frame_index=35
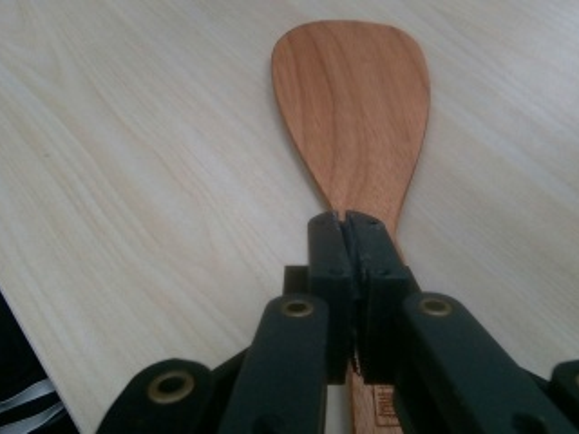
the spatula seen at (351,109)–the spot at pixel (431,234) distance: 7 centimetres
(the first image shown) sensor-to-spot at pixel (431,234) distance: 16 centimetres
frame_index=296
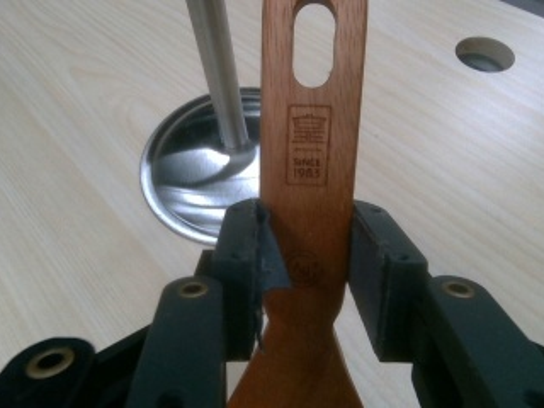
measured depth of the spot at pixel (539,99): 30 centimetres
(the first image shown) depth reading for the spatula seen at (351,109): 18 centimetres
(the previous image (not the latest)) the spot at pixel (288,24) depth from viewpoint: 22 centimetres
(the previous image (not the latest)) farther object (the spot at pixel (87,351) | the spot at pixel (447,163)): The spot at pixel (447,163)
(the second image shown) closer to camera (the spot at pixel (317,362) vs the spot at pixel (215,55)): The spot at pixel (317,362)
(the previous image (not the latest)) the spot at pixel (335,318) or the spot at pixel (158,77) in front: The spot at pixel (335,318)
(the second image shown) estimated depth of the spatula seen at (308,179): 9 centimetres
